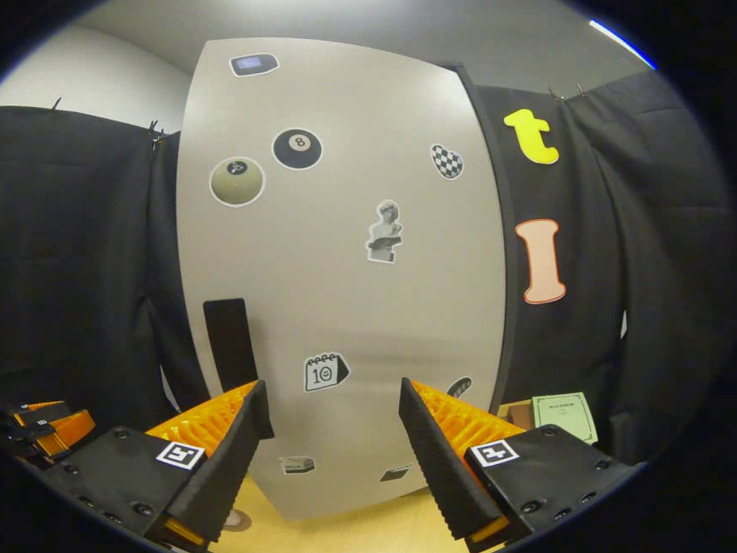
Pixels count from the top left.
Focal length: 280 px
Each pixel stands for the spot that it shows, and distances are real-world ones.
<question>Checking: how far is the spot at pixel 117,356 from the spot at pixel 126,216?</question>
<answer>0.599 m</answer>
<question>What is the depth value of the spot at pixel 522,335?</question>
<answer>0.779 m</answer>
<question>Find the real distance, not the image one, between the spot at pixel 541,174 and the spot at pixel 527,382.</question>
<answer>0.830 m</answer>
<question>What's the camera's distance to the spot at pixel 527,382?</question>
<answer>0.774 m</answer>
